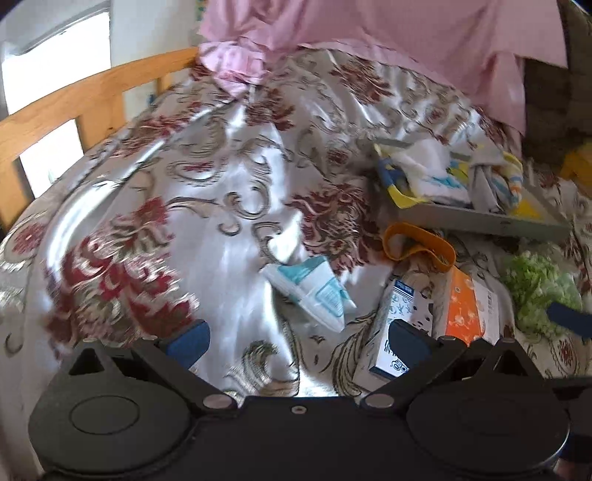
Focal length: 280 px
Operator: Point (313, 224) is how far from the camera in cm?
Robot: It's 35.5 centimeters away.
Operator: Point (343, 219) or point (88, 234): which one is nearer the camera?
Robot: Point (88, 234) is in front.
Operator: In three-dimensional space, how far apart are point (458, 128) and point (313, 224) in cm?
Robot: I'd say 46.2 centimeters.
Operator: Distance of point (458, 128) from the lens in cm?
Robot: Somewhere near 51.5 centimeters.
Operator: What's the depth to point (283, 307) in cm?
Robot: The camera is 25.1 centimeters from point (283, 307).
